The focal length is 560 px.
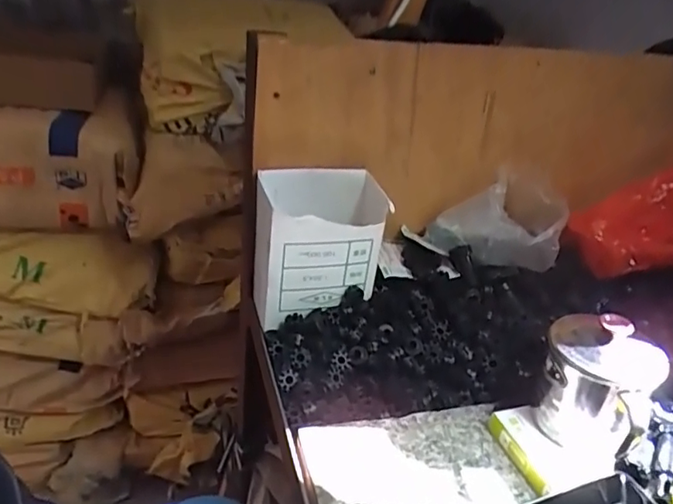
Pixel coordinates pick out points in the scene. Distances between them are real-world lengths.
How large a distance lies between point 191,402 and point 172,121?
64.5 centimetres

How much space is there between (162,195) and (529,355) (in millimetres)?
667

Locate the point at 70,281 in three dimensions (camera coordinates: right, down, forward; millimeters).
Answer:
(-482, 54, 1010)

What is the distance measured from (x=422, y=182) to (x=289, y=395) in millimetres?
289

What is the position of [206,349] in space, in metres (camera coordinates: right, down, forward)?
(-0.276, 0.208, 1.184)

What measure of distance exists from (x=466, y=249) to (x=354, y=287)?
12.8cm

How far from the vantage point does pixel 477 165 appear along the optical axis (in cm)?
65.1

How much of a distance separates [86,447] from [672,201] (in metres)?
1.264

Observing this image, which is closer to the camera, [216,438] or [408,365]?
[408,365]

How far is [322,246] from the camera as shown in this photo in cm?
53.8

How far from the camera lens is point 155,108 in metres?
1.072

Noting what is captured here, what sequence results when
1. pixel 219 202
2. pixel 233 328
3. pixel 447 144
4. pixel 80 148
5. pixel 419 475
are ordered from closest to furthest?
pixel 419 475 → pixel 447 144 → pixel 80 148 → pixel 219 202 → pixel 233 328

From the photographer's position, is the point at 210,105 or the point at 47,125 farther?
the point at 210,105

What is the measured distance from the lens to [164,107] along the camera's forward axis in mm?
1029

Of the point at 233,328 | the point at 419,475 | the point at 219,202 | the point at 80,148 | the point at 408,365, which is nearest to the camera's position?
the point at 419,475

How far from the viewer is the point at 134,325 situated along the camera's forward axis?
1.043 meters

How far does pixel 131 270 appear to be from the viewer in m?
1.110

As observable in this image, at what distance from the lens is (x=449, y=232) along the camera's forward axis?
63.2 centimetres

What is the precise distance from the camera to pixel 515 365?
523mm

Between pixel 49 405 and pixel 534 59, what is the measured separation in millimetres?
1178

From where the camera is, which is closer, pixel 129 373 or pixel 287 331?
pixel 287 331

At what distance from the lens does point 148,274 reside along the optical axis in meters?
1.132

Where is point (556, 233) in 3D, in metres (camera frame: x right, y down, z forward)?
(0.229, -0.019, 0.581)
